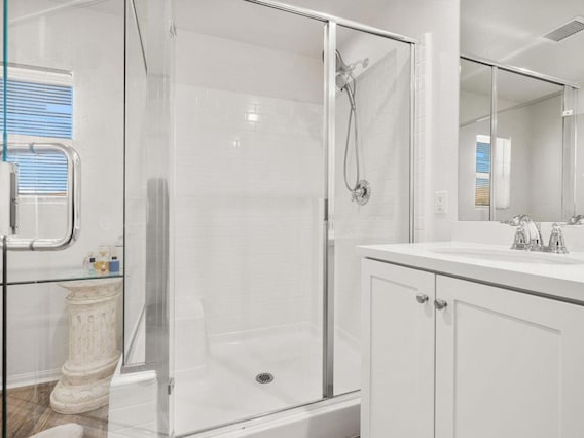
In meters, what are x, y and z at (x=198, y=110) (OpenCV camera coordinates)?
(-0.70, -0.81, 2.19)

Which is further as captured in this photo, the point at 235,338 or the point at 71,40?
the point at 235,338

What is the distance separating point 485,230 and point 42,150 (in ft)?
5.34

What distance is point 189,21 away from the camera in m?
2.06

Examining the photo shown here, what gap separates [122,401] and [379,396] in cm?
84

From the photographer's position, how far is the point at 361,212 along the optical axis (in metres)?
1.86

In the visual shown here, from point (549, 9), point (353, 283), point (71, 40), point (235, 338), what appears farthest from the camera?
point (235, 338)

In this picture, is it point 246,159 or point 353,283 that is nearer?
point 353,283

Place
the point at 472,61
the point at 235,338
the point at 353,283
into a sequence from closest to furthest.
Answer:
the point at 472,61, the point at 353,283, the point at 235,338

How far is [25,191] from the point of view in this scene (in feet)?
1.79

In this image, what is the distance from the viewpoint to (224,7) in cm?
191

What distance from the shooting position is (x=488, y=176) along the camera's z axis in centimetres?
142

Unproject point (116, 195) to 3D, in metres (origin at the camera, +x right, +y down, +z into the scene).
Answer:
(-0.53, -0.07, 0.88)

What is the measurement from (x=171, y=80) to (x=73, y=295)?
113 cm

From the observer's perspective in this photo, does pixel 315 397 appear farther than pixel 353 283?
No

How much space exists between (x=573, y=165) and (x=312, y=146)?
1659mm

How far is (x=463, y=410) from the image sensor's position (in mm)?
781

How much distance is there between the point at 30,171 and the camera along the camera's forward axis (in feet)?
1.81

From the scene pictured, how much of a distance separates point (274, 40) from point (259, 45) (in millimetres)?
139

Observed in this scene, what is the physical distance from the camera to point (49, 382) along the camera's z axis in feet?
1.94

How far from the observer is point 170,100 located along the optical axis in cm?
142

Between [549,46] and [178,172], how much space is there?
6.84ft

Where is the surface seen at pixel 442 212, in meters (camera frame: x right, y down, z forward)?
(0.77, -0.03, 1.57)
